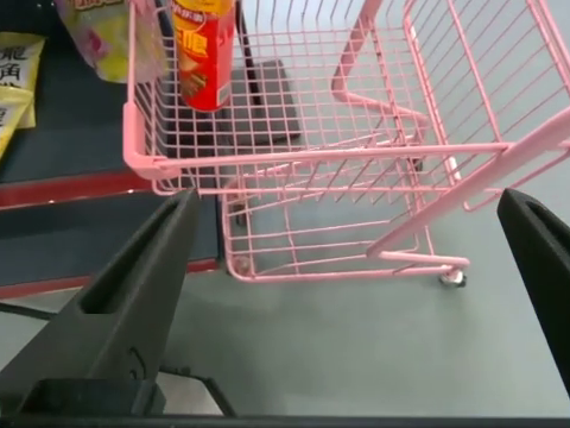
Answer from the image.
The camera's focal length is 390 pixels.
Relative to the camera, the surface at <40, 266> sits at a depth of 39.9 inches.
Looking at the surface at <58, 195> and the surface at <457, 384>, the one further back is the surface at <457, 384>.
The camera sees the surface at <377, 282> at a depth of 41.4 inches.
